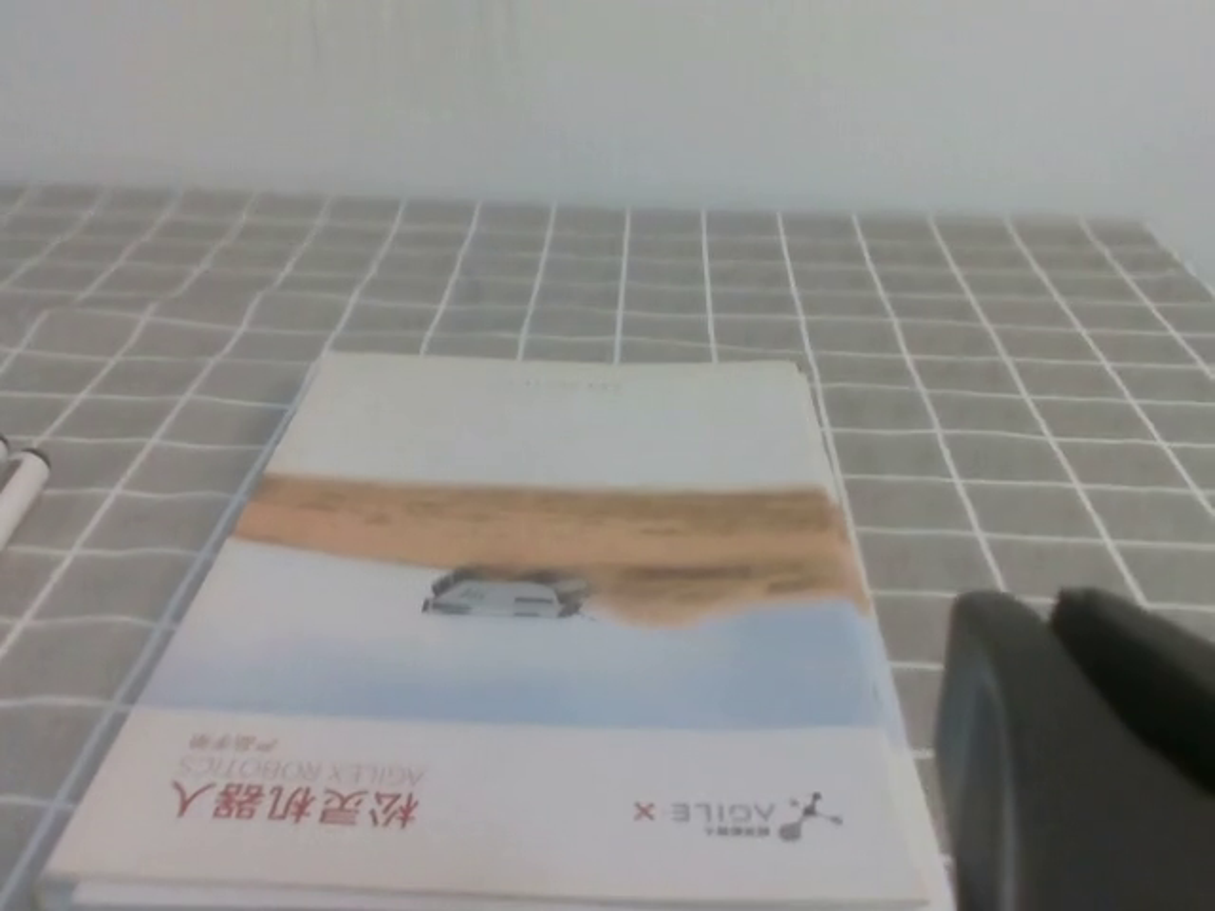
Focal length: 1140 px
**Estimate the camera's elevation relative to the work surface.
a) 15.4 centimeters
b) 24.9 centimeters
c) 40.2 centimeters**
b

